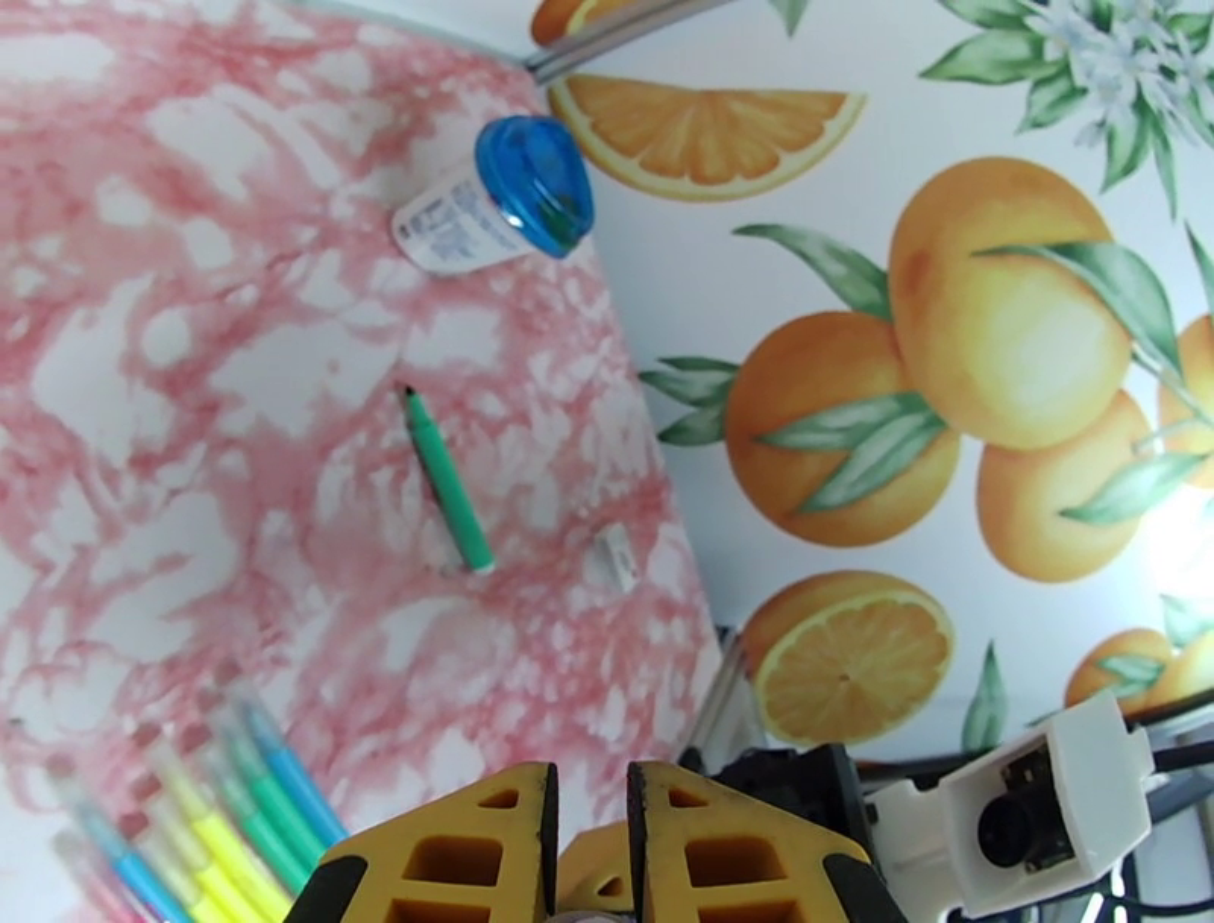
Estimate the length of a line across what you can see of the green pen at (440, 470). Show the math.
Real size ≈ 12.2 cm
Edges: (405, 388), (485, 573)
Apparent size = √((485 - 405)² + (573 - 388)²) = 202 px
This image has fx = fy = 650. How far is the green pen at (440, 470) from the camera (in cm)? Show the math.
Depth = focal length × real size / apparent size = 650 × 12.2 / 202 = 39.3 cm
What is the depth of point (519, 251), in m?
0.381
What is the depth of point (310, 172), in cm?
32.2
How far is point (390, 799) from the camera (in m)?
0.296
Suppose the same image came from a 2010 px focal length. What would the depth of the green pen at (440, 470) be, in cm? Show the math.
Depth = focal length × real size / apparent size = 2010 × 12.2 / 202 = 121.4 cm
